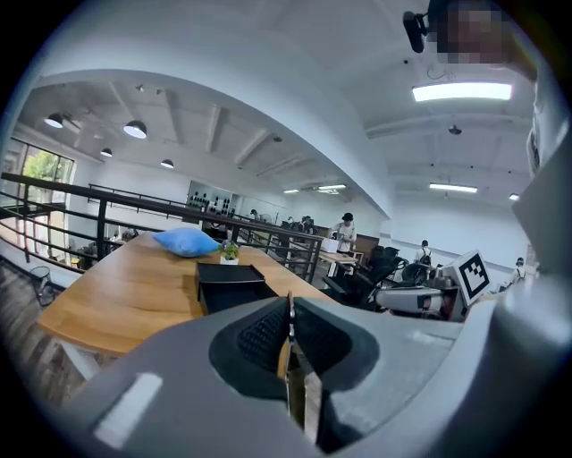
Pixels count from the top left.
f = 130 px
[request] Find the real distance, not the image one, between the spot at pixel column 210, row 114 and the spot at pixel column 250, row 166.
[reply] 286.8 centimeters
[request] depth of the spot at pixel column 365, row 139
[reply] 237.0 centimeters
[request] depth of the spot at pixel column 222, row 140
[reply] 407.0 centimeters
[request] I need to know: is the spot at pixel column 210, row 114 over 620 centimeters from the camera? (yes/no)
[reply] no
